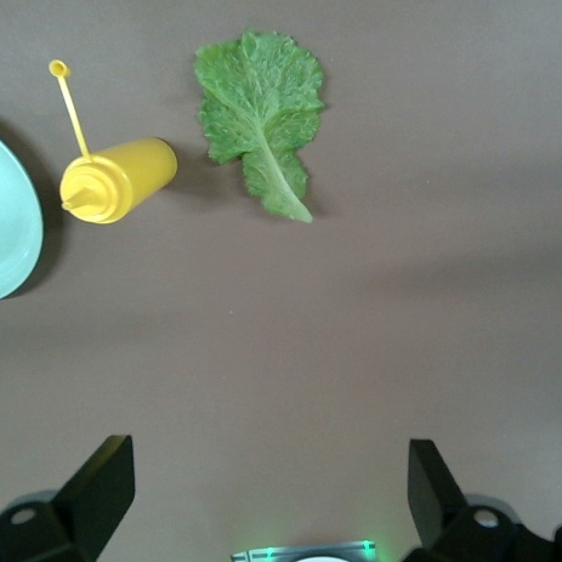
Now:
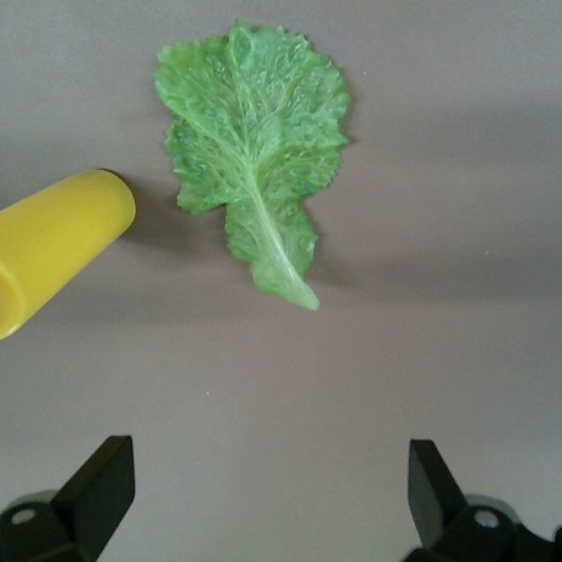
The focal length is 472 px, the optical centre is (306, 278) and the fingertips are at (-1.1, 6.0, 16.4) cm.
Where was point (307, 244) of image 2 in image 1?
[301, 180]
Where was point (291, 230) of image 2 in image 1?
[289, 170]
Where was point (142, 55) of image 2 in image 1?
[182, 55]
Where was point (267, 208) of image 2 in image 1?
[272, 153]
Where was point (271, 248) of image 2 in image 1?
[277, 180]
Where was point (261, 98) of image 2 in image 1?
[264, 79]
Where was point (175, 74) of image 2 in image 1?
[207, 64]
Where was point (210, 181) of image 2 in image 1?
[230, 140]
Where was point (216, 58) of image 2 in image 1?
[232, 55]
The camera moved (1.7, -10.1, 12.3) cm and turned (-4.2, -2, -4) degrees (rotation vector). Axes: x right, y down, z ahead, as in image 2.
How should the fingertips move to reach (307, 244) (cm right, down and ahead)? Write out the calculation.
Match in image 1: (301, 180)
Lens distortion: small
With the camera's turn undone = (301, 180) rotated by (4.2, 2, 4) degrees = (326, 144)
Parallax in y = 144 - 244 = -100 px
Pixels from centre = 144 - 278 = -134 px
Depth = (focal length × move down - pixels from centre × move ahead) / parallax = (472 × (-10.1) - (-134) × 12.3) / (-100) = (-4767.2 - (-1648.2)) / (-100) = -3119 / (-100) = 31.2 cm
Right of the camera = (x - centre x) × depth / focal length = (307 - 306) × 31.2 / 472 = 0.1 cm
Down from the camera = (y - centre y) × depth / focal length = (244 - 278) × 31.2 / 472 = -2.2 cm
Offset = (right, down, depth) - fingertips = (0.1, -2.2, 31.2) - (-1.1, 6.0, 16.4) = (1.2, -8.2, 14.8) cm
Between the fingers? no
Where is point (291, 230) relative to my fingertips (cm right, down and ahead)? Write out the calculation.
Match in image 1: (289, 170)
Lens distortion: small
With the camera's turn undone = (289, 170) rotated by (4.2, 2, 4) degrees = (314, 133)
Parallax in y = 133 - 230 = -97 px
Pixels from centre = 133 - 278 = -145 px
Depth = (focal length × move down - pixels from centre × move ahead) / parallax = (472 × (-10.1) - (-145) × 12.3) / (-97) = (-4767.2 - (-1783.5)) / (-97) = -2983.7 / (-97) = 30.8 cm
Right of the camera = (x - centre x) × depth / focal length = (291 - 306) × 30.8 / 472 = -1.0 cm
Down from the camera = (y - centre y) × depth / focal length = (230 - 278) × 30.8 / 472 = -3.1 cm
Offset = (right, down, depth) - fingertips = (-1.0, -3.1, 30.8) - (-1.1, 6.0, 16.4) = (0.1, -9.1, 14.4) cm
Between the fingers? no
